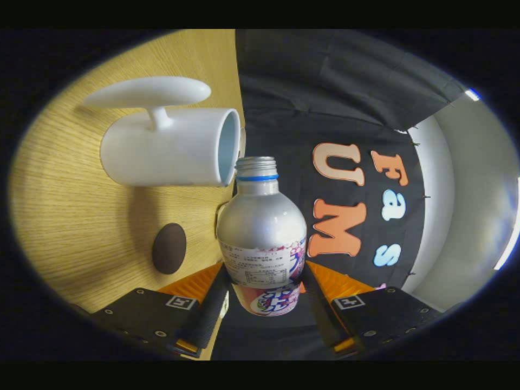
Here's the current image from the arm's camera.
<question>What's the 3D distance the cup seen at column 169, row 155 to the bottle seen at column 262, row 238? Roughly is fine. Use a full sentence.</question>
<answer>Going straight from the cup to the bottle covers 8 centimetres.</answer>
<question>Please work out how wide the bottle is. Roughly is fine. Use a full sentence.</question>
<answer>For the bottle, the width is 6 centimetres.</answer>
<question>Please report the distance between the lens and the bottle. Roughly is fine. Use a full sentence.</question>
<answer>Relative to the camera, the bottle sits at a depth of 10 centimetres.</answer>
